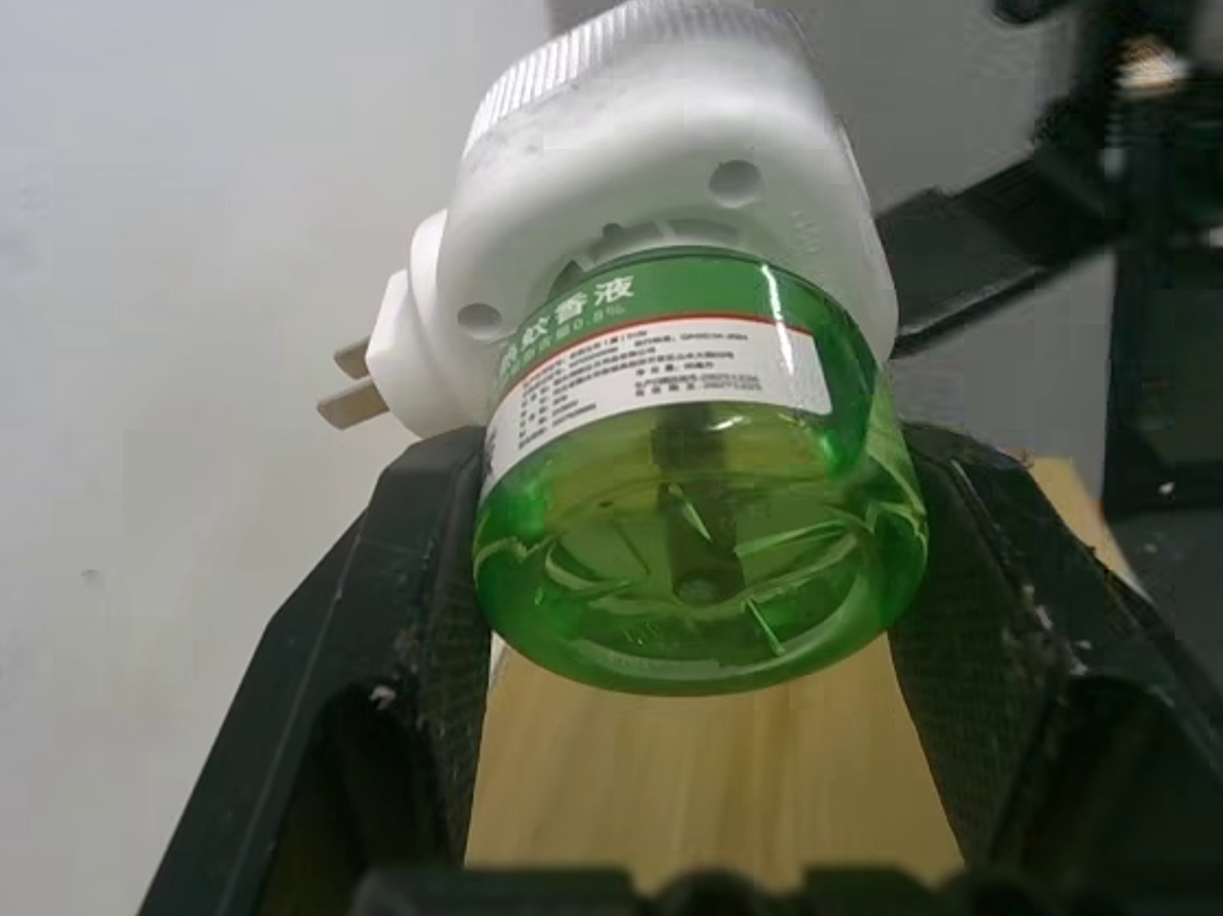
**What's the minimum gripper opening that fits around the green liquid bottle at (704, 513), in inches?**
About 1.4 inches, judging by the image.

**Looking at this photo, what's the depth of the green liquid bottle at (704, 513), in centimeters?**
Close to 7.0 centimeters.

